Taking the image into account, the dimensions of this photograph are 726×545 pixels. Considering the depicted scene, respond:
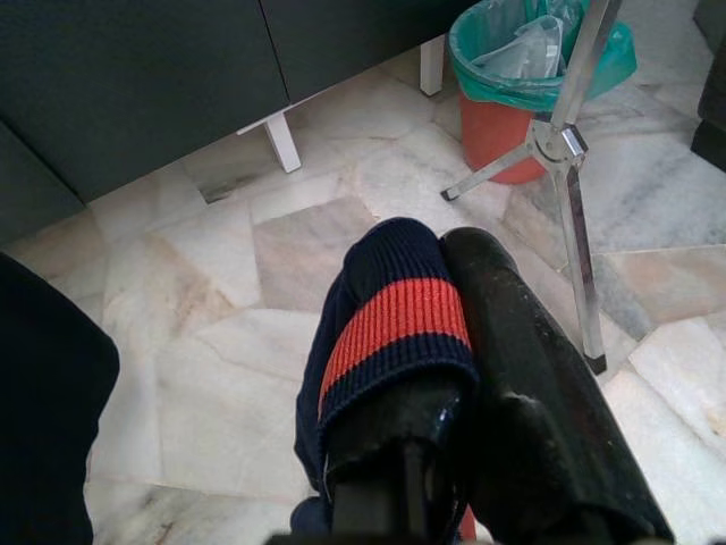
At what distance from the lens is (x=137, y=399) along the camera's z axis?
0.75 meters

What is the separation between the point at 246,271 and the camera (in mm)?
849

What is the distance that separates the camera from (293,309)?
2.622 feet

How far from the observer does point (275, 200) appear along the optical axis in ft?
3.05

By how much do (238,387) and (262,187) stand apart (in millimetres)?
416

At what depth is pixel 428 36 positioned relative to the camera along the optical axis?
79.7cm

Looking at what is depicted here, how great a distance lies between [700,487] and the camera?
0.59 meters

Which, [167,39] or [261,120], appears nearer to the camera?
[167,39]

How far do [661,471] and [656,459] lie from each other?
0.01 meters

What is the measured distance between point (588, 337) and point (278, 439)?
1.559ft

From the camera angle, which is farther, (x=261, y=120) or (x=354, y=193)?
(x=354, y=193)

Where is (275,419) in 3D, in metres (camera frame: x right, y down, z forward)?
(-0.138, 0.233, 0.702)

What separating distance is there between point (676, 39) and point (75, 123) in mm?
1207

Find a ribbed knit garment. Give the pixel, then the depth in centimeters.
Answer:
[391,329], 6.0 centimeters

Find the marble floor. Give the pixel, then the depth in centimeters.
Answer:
[205, 308], 82.0 centimeters

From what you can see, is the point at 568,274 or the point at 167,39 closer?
the point at 167,39

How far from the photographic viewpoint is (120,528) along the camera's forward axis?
647mm

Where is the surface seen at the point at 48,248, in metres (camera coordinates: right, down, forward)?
(-0.649, -0.038, 0.935)

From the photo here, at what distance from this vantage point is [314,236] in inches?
34.30
